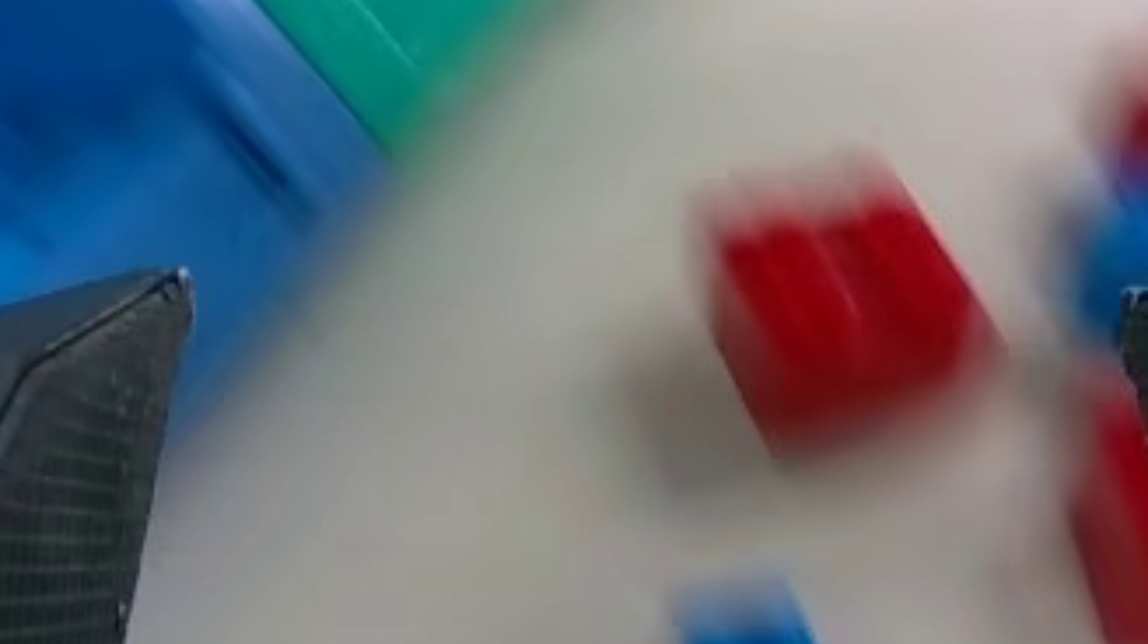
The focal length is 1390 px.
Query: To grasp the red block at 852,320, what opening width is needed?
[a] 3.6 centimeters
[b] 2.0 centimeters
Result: [a]
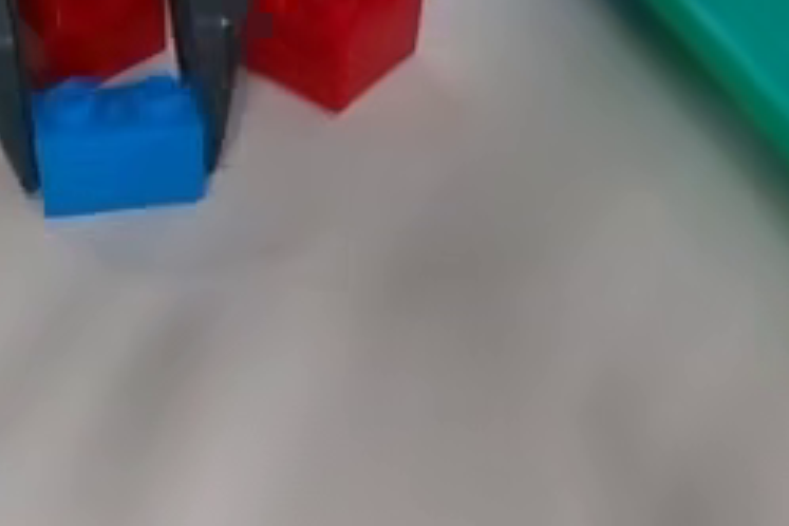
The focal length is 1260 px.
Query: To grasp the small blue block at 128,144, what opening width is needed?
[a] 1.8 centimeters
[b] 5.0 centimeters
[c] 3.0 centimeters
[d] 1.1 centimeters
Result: [c]
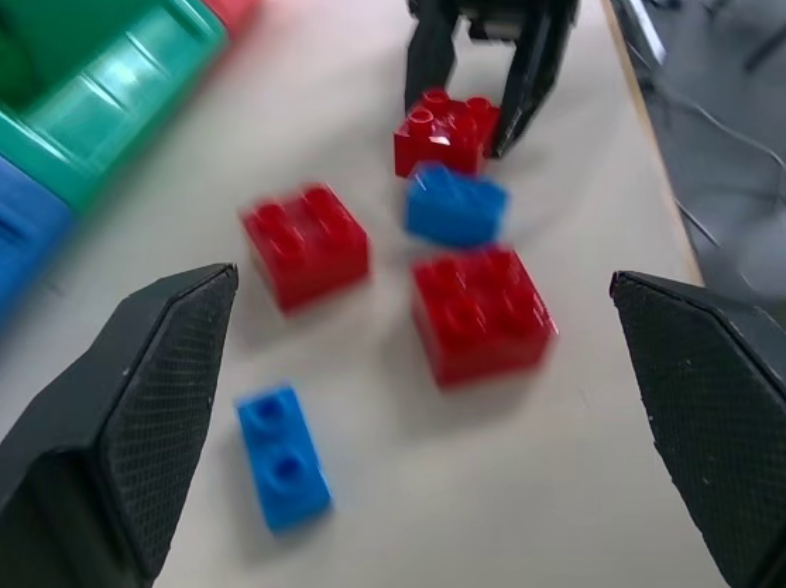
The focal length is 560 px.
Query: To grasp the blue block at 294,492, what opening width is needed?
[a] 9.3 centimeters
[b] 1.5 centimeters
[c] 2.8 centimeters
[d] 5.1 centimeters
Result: [b]
